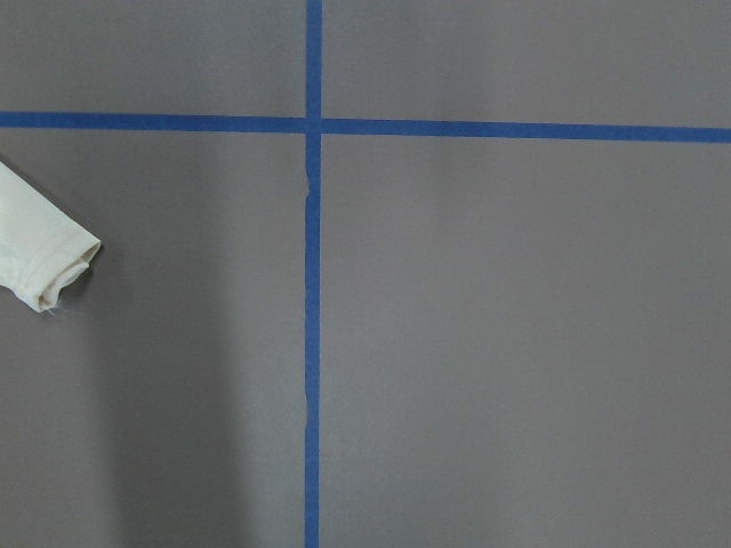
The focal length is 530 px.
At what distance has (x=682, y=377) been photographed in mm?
382

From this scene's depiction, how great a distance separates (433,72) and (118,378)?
0.950 ft

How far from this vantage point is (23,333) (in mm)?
343

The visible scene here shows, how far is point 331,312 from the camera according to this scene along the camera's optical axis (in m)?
0.36

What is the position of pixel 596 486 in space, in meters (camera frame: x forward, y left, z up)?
(0.386, -0.168, -0.157)

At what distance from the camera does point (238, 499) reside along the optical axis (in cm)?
36.5

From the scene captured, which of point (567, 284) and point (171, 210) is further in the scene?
point (567, 284)

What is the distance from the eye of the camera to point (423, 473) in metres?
0.37

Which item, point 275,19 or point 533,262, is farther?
point 533,262

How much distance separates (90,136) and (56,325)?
4.91 inches

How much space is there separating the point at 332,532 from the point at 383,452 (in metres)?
0.07

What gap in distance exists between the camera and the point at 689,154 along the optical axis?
14.37 inches

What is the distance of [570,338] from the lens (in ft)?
1.22

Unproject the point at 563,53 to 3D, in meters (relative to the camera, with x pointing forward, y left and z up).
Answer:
(0.350, -0.131, 0.146)

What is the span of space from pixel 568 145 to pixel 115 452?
369 millimetres

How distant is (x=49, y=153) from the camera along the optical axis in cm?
33.3

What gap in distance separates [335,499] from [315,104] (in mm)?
270

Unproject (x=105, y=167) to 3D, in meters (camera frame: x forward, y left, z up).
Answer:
(0.336, 0.166, 0.067)

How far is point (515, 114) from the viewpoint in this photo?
35.2cm

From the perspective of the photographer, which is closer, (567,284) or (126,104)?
(126,104)

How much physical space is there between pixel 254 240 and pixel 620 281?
25.5 cm
